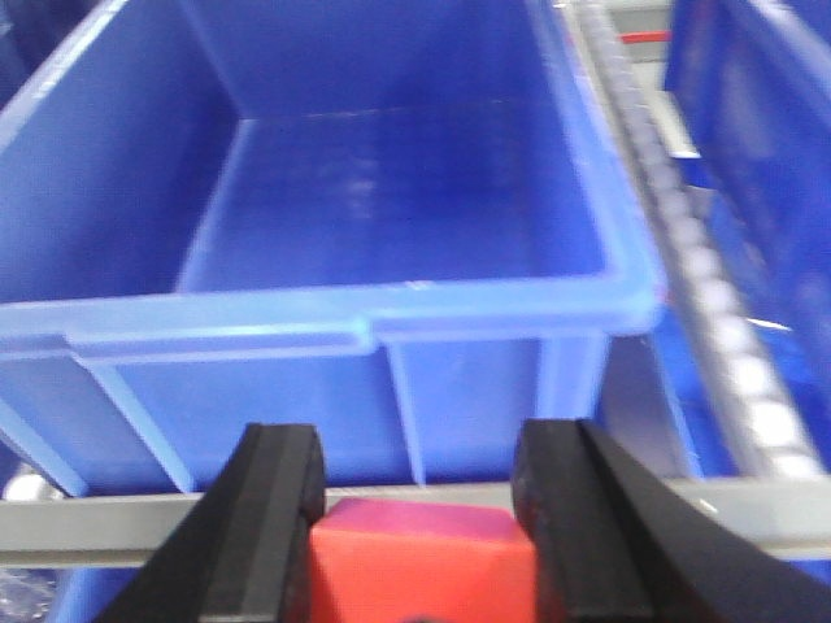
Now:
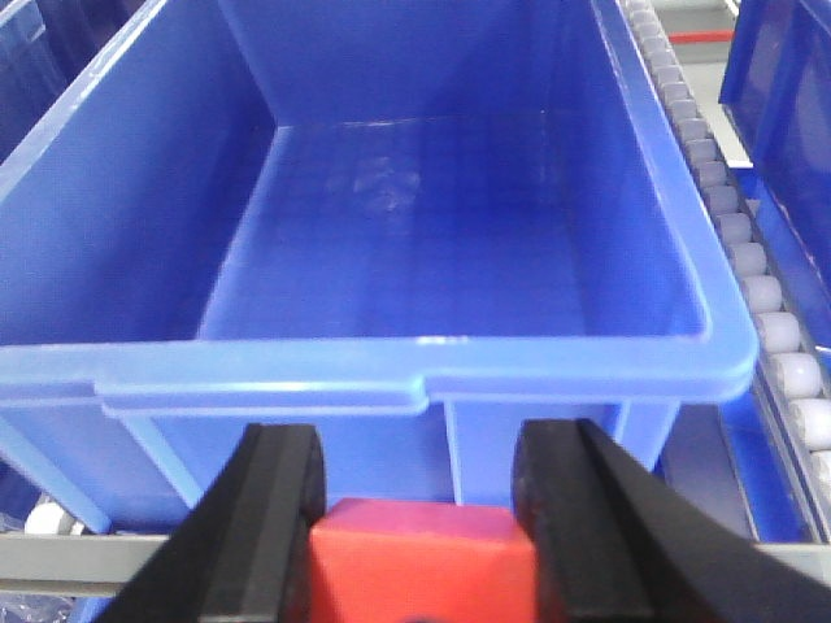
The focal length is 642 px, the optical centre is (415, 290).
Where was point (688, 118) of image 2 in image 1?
[632, 105]
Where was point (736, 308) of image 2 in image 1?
[642, 251]
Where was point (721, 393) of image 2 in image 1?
[624, 323]
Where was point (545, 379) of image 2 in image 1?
[476, 316]
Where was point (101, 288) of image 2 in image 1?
[72, 268]
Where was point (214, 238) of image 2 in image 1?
[182, 225]
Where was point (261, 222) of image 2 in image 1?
[227, 210]
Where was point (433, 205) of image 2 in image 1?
[392, 190]
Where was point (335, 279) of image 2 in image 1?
[300, 260]
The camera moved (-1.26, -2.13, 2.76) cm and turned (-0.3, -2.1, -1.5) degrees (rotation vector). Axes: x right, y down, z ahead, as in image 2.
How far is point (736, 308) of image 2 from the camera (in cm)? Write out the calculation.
Same point in image 1: (642, 251)
Lens distortion: small
Without the rotation = (642, 251) rotated by (0.3, 2.1, 1.5) degrees = (670, 253)
Parallax in x = 670 − 736 = -66 px
Pixels from centre = 670 − 415 = 255 px
Depth = (focal length × move right − pixels from centre × move ahead) / parallax = (642 × (-1.26) − 255 × 2.76) / (-66) = (-808.92 − 703.8) / (-66) = -1512.72 / (-66) = 22.9 cm
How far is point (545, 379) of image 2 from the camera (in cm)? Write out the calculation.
Same point in image 1: (476, 316)
Lens distortion: small
Without the rotation = (476, 316) rotated by (0.3, 2.1, 1.5) degrees = (499, 315)
Parallax in y = 315 − 379 = -64 px
Pixels from centre = 315 − 290 = 25 px
Depth = (focal length × move down − pixels from centre × move ahead) / parallax = (642 × (-2.13) − 25 × 2.76) / (-64) = (-1367.46 − 69) / (-64) = -1436.46 / (-64) = 22.4 cm
